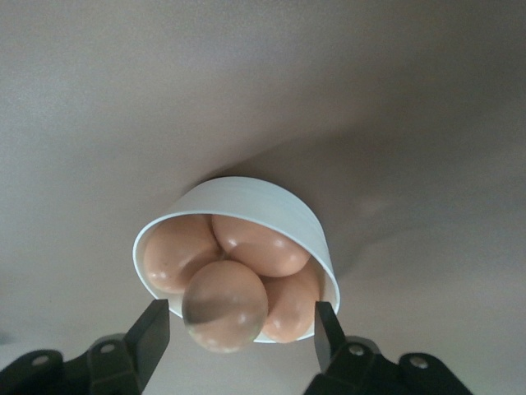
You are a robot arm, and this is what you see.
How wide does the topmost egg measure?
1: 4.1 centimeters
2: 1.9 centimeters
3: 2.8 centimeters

1

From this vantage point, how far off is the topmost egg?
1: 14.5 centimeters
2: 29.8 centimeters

1

